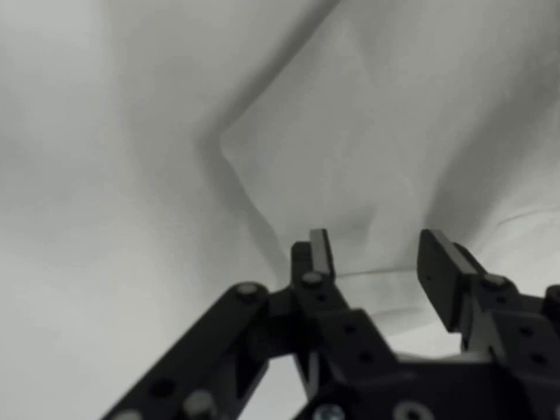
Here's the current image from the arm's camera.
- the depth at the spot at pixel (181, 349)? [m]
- 0.095 metres.
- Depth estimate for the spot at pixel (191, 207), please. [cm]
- 22.4 centimetres.
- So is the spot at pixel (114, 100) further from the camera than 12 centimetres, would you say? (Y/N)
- Y.
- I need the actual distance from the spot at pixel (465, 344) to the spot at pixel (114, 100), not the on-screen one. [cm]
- 17.1 centimetres.
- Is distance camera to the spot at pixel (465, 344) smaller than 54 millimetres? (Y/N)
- N.
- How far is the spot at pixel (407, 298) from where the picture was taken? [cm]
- 23.6 centimetres.
